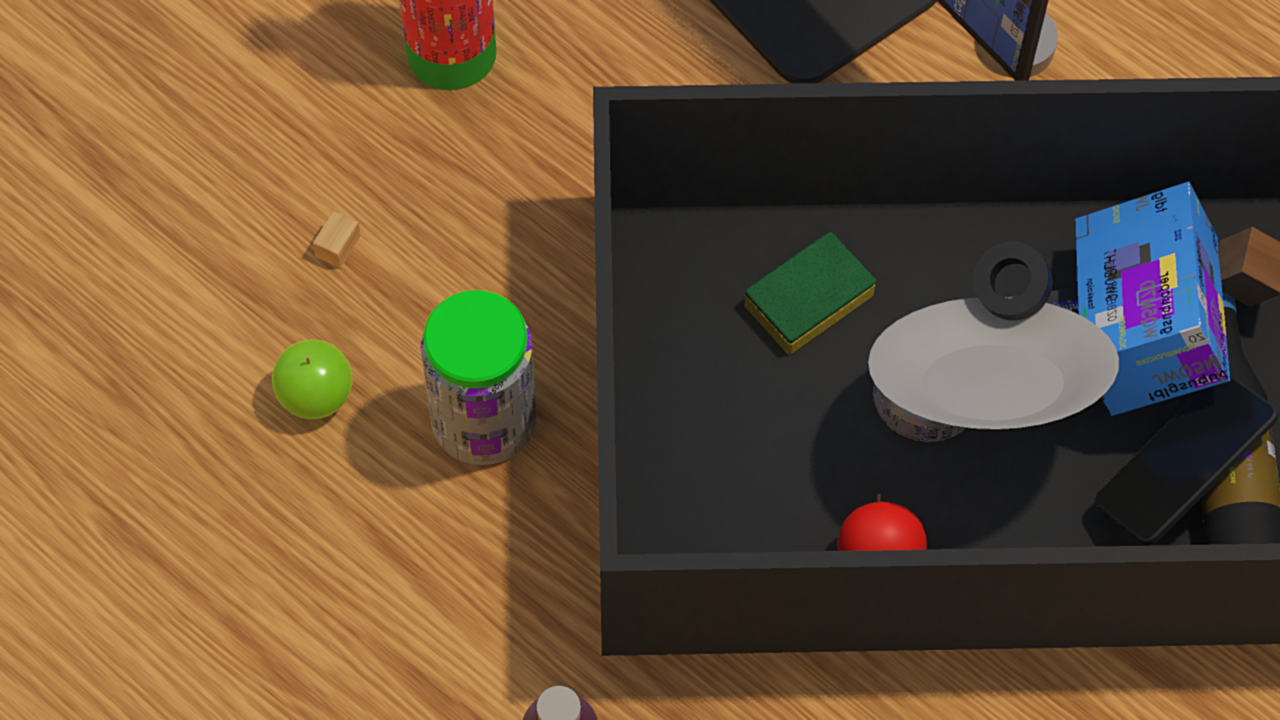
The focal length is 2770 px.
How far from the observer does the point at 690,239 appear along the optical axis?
2259 millimetres

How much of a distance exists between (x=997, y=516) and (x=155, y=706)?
659 millimetres

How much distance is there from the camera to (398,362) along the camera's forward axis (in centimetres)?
221.1

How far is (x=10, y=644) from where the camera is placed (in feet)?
6.90

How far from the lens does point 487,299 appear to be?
2.07 metres

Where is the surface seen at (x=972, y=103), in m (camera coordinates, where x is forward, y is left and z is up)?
(2.138, -0.256, 0.198)

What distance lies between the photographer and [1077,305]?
7.224 ft

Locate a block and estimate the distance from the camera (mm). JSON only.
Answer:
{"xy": [336, 239], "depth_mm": 2233}

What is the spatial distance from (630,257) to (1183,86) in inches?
18.10

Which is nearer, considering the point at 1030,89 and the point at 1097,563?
the point at 1097,563

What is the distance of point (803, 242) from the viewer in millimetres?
2259

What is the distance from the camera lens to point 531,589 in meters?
2.12

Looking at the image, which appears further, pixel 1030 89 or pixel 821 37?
pixel 821 37

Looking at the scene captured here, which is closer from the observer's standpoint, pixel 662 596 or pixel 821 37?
pixel 662 596

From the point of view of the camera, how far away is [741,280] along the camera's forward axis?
88.29 inches

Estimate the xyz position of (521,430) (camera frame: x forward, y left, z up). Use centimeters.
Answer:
(214.2, 9.1, -5.4)

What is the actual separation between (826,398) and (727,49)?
0.34 m

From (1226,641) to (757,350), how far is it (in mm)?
429

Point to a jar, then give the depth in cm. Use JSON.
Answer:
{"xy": [479, 377], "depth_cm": 203.9}
